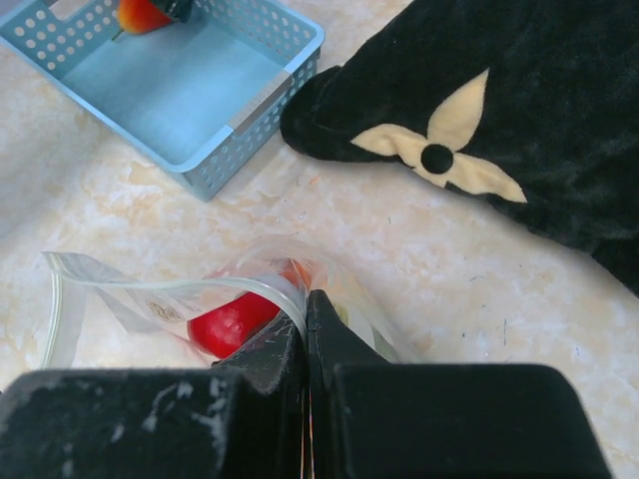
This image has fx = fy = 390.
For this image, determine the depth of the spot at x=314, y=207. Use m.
Its depth is about 0.41 m.

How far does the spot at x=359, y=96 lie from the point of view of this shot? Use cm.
It's roughly 34 cm from the lens.

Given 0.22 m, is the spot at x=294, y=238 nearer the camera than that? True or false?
false

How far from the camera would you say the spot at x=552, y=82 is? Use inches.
I'd estimate 11 in.

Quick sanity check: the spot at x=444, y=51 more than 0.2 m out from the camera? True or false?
true

